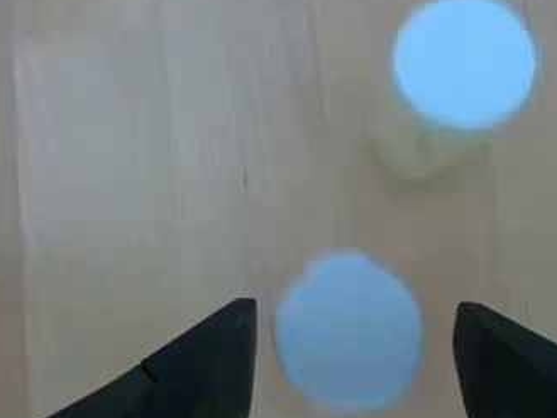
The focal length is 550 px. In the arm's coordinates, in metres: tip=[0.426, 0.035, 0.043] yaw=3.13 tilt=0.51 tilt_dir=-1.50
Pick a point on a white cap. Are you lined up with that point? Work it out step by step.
White cap: pixel (463, 65)
Going straight down, the gripper lands at: (358, 327)
Gap right in the image ≈ 0.019 m
Gap up in the image ≈ 0.047 m
Image right, in the arm's axes = (cos(yaw), sin(yaw)) = (cos(3.13), sin(3.13)) = (-1.000, 0.012)
Image up, in the arm's axes = (-sin(yaw), cos(yaw)) = (-0.012, -1.000)
Move = gap right · image right + gap up · image up = 0.019 · (-1.000, 0.012) + 0.047 · (-0.012, -1.000) = (-0.020, -0.047) m
Target = tip + move = (0.426, 0.035) + (-0.020, -0.047) = (0.406, -0.012) m
Length of the move = √((-0.020)² + (-0.047)²) = 0.051 m
Lined up (within 0.02 m)? 0.051 ≥ 0.02, so no
